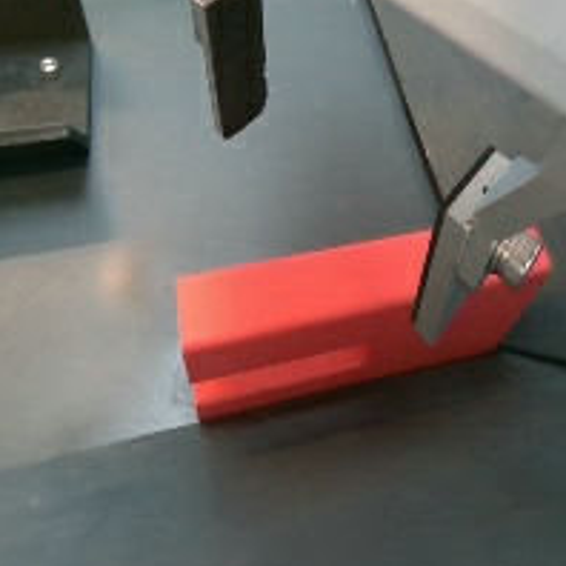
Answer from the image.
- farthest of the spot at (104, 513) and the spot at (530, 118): the spot at (530, 118)
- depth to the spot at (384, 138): 292 mm
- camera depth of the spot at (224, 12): 143 mm
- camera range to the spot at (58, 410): 211 mm
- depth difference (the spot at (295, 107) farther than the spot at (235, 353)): 137 mm
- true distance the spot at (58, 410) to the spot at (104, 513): 69 mm
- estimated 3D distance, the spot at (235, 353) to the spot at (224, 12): 86 mm
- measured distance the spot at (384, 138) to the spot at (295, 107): 61 mm
